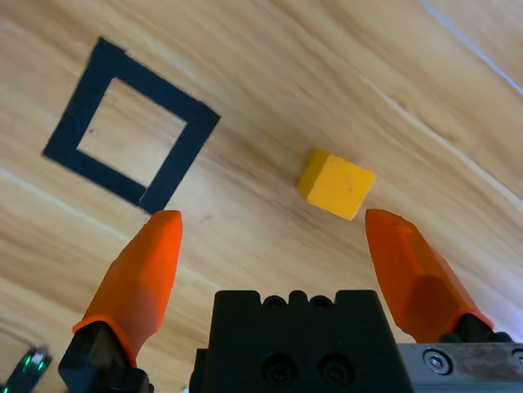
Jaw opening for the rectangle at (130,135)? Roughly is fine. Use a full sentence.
The real width of the rectangle at (130,135) is roughly 10 centimeters.
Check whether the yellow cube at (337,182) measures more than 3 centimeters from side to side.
Yes
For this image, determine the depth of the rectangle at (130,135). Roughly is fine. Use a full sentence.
In this image, the depth of the rectangle at (130,135) is roughly 25 centimeters.
